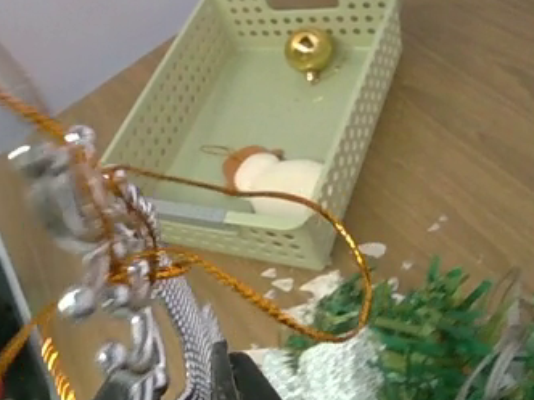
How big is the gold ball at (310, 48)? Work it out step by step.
Actual span ≈ 4.6 cm
Endpoints: (295, 68), (325, 31)
Apparent span = √((325 − 295)² + (68 − 31)²) = 48 px
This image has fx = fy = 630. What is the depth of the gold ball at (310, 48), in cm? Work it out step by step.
Depth = focal length × actual span / apparent span = 630 × 4.6 / 48 = 60.4 cm
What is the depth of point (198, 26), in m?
0.67
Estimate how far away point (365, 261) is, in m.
0.49
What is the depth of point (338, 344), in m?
0.19
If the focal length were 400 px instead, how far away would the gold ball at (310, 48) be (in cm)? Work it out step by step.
Depth = focal length × actual span / apparent span = 400 × 4.6 / 48 = 38.3 cm
